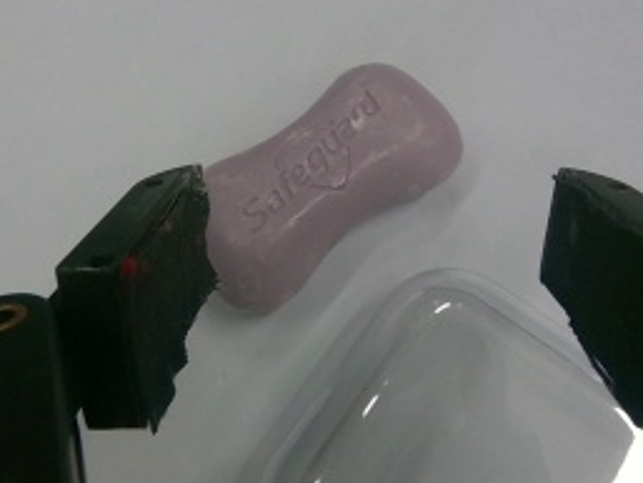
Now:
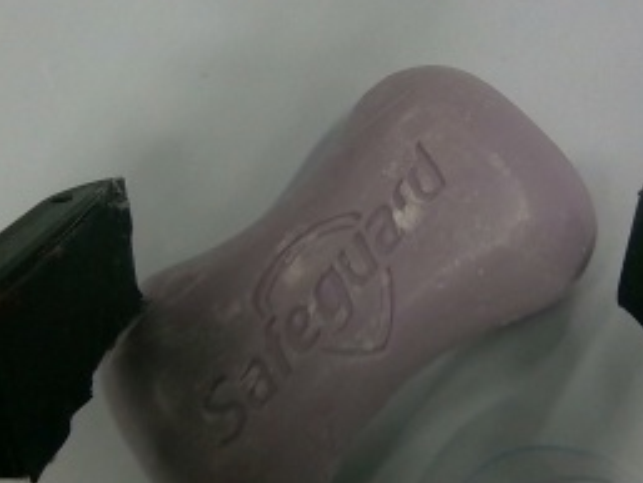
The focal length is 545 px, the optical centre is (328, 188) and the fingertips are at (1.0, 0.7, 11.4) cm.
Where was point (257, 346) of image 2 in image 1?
[275, 184]
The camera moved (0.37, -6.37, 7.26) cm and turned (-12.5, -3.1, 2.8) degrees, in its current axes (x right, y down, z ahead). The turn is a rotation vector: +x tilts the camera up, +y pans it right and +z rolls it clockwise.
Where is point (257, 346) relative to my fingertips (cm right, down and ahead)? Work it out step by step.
Match in image 1: (275, 184)
Lens distortion: small
Without the rotation = (275, 184) rotated by (12.5, 3.1, -2.8) degrees = (301, 65)
Disparity in y = 65 − 346 = -281 px
Pixels from centre = 65 − 188 = -123 px
Depth = (focal length × move down − pixels from centre × move ahead) / disparity = (545 × (-6.37) − (-123) × 7.26) / (-281) = (-3471.65 − (-892.98)) / (-281) = -2578.67 / (-281) = 9.2 cm
Right of the camera = (x − centre x) × depth / focal length = (257 − 328) × 9.2 / 545 = -1.2 cm
Down from the camera = (y − centre y) × depth / focal length = (346 − 188) × 9.2 / 545 = 2.7 cm
From the fingertips = (right, down, depth) − fingertips = (-1.2, 2.7, 9.2) − (1.0, 0.7, 11.4) = (-2.2, 2.0, -2.2) cm
Would closing now pinch that exact spot? maybe
